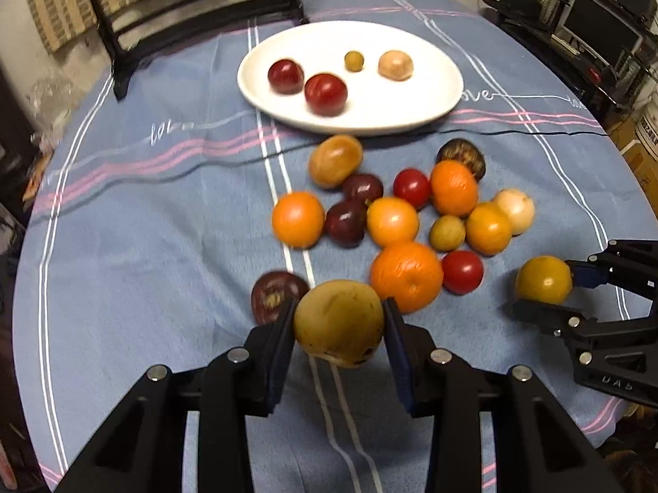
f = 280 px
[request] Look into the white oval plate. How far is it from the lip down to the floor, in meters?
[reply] 0.03
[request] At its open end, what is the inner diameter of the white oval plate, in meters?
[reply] 0.24
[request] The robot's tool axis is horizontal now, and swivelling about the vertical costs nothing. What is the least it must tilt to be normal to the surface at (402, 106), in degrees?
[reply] 88
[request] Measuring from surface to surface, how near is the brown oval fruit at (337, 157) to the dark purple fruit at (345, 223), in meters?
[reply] 0.02
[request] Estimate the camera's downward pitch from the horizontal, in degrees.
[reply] 67
